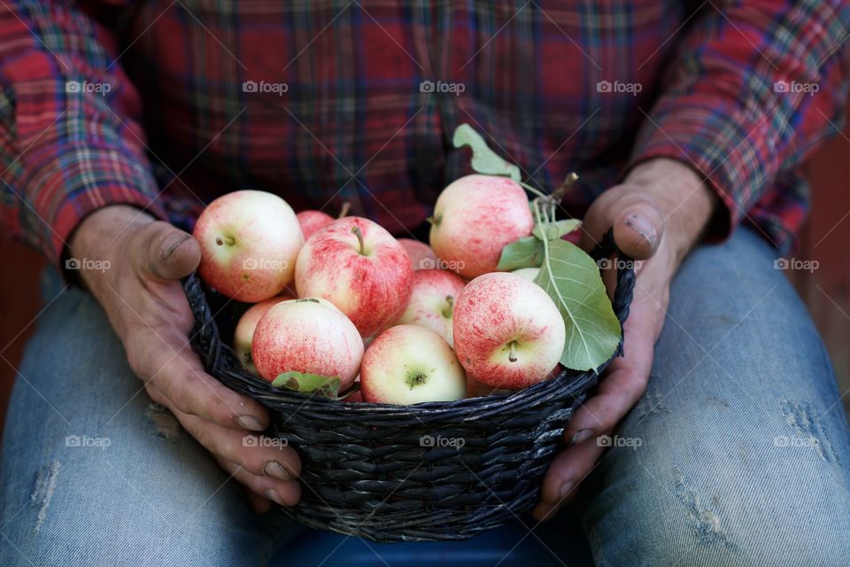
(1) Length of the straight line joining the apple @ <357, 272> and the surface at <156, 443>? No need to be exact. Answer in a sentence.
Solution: Measured point to point, the apple @ <357, 272> and the surface at <156, 443> are 17 cm apart.
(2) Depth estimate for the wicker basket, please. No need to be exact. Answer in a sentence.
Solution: The estimated depth of the wicker basket from the camera is 67 cm.
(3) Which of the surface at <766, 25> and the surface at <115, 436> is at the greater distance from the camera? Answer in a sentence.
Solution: Depth comparison of the surface at <766, 25> and the surface at <115, 436>: the farther is the surface at <766, 25>.
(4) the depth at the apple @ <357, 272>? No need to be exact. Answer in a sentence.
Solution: Seen from the camera, the apple @ <357, 272> lies at a depth of 72 cm.
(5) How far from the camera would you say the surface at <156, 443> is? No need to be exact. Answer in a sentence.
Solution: By my estimate, the surface at <156, 443> is 77 cm from the camera.
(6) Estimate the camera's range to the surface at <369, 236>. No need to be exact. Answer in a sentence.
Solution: Measured from the camera, the surface at <369, 236> is 75 cm away.
